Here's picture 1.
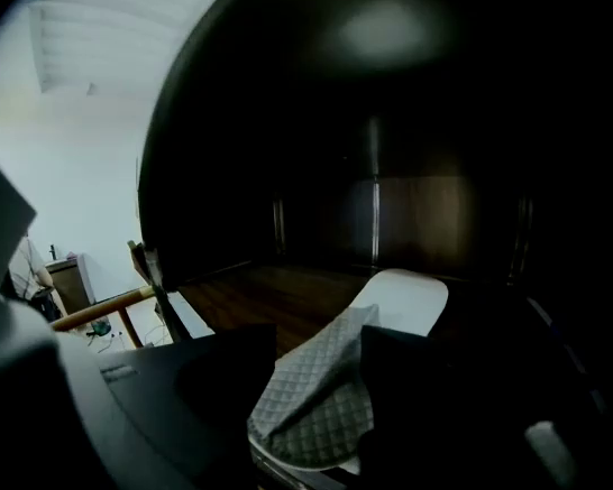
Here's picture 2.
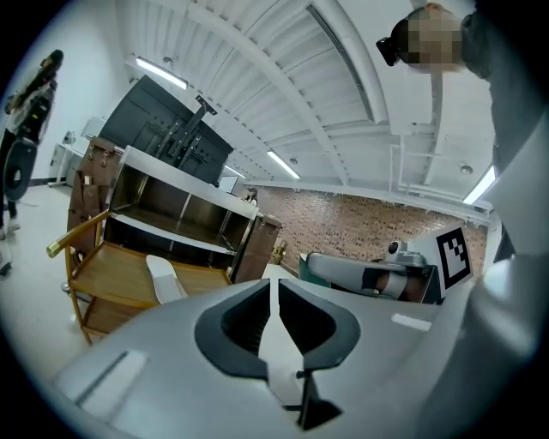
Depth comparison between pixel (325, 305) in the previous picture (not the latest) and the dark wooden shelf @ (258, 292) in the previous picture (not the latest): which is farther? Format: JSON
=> {"result": "dark wooden shelf @ (258, 292) in the previous picture (not the latest)"}
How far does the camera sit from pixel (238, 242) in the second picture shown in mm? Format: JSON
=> {"result_mm": 795}
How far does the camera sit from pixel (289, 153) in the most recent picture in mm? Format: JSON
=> {"result_mm": 3324}
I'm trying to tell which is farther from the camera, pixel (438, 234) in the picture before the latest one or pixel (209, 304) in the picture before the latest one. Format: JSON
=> {"result": "pixel (438, 234) in the picture before the latest one"}
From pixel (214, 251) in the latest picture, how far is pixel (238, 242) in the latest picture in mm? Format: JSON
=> {"result_mm": 451}
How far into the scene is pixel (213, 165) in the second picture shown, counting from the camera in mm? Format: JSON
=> {"result_mm": 1275}
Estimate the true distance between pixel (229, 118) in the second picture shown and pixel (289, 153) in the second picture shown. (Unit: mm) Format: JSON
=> {"result_mm": 1791}
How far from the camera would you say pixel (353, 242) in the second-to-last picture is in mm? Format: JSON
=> {"result_mm": 469}
